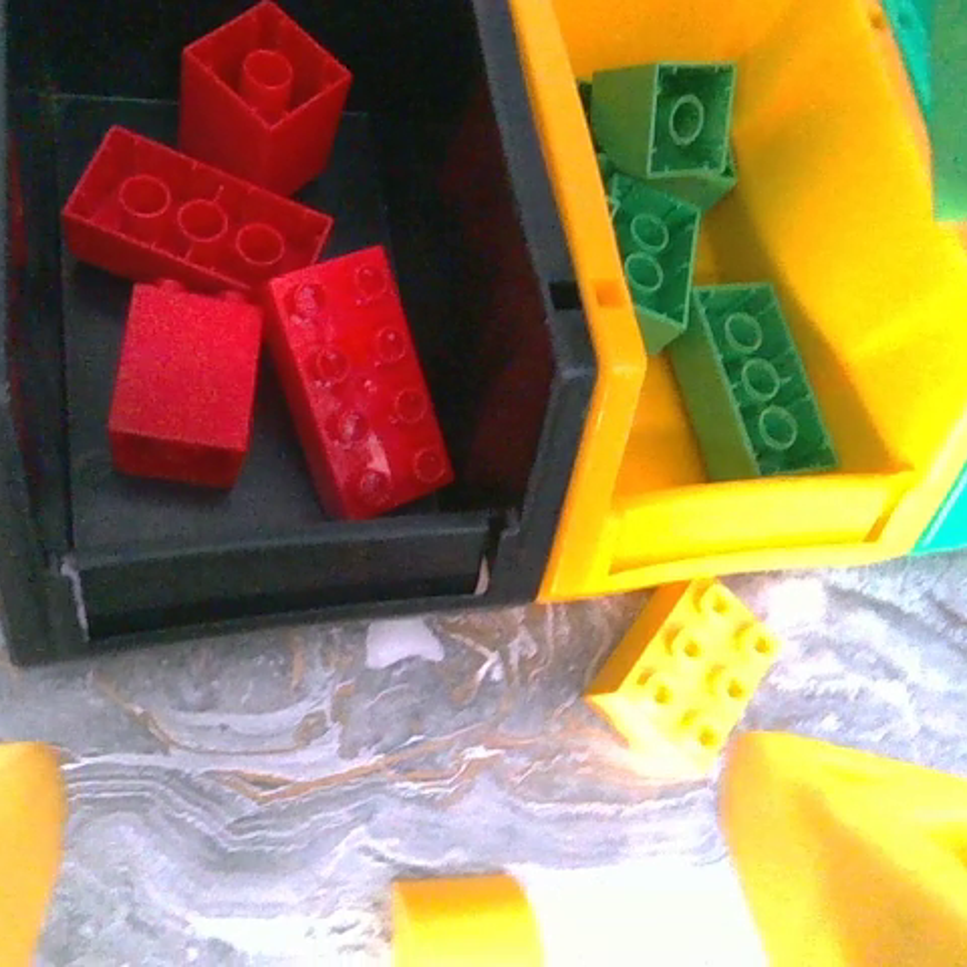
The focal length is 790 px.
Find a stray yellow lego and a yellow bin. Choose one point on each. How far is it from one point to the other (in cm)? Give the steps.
Stray yellow lego: at (677, 683), depth ≈ 21.0 cm
Yellow bin: at (897, 317), depth ≈ 21.8 cm
Gap across the image ≈ 11.9 cm
Depth gap = 21.8 - 21.0 = 0.8 cm
Distance = sqrt(gap across the image^2 + depth gap^2) = sqrt(11.9^2 + 0.8^2) = 11.9 cm
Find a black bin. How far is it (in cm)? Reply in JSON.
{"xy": [105, 559], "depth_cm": 15.7}
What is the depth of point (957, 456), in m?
0.21
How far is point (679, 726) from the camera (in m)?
0.21
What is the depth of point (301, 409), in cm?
20.0
